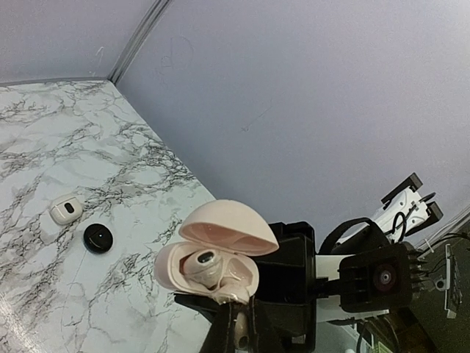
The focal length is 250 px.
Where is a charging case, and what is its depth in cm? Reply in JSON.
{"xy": [225, 226], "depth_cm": 9.5}
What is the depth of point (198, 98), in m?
0.655
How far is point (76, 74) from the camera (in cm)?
56.2
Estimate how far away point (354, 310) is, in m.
0.121
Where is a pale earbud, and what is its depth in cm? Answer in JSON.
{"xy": [203, 266], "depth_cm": 8.5}
